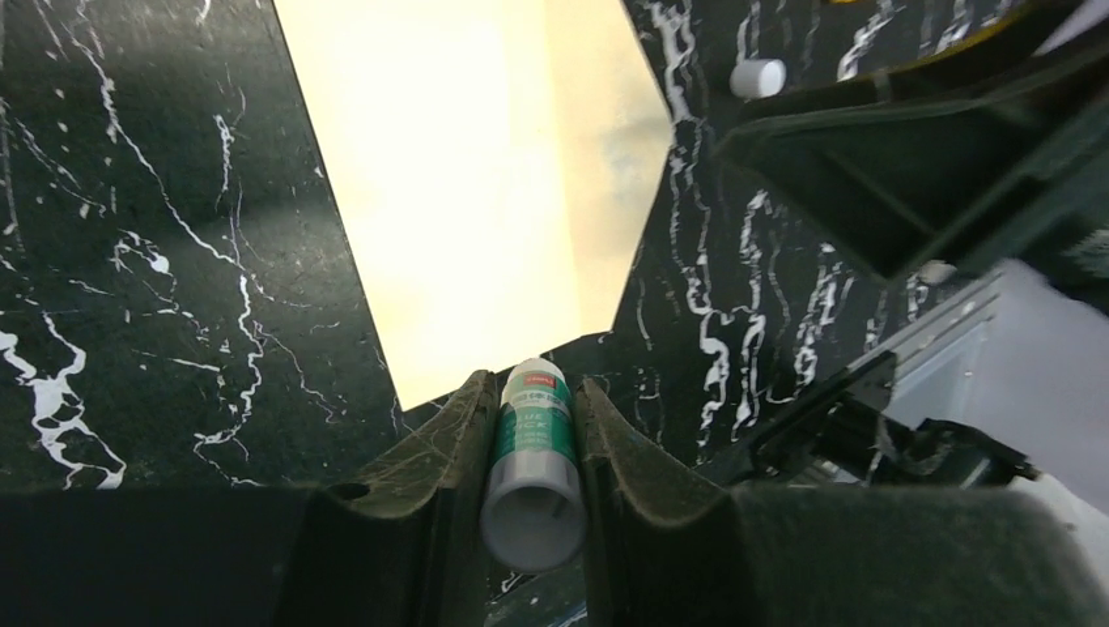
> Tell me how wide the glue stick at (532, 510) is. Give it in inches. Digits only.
0.6
